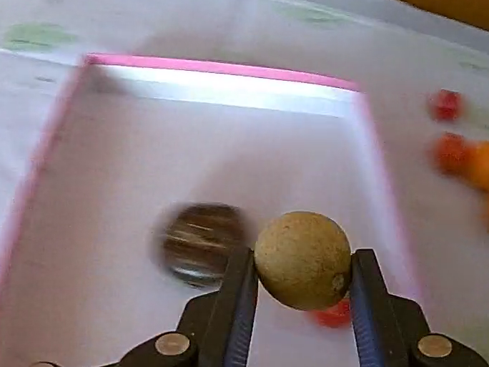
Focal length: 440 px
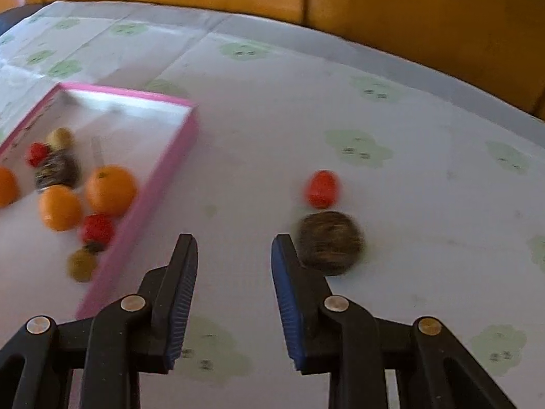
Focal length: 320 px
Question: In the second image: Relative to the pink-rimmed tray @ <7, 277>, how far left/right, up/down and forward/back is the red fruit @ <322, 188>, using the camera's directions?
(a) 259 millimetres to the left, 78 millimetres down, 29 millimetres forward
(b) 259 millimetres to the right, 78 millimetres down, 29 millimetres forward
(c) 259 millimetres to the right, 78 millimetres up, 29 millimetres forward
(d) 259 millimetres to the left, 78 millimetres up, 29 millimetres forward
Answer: c

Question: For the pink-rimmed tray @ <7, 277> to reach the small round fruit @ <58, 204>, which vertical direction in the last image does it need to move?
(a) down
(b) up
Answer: b

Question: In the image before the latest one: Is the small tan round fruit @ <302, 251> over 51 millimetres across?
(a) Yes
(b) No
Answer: b

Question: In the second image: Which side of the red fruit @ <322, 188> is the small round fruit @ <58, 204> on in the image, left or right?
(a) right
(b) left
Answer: b

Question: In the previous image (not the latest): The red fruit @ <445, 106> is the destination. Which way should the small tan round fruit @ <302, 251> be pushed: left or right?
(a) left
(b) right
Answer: b

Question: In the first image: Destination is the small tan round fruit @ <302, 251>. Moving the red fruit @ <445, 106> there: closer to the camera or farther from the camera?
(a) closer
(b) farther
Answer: a

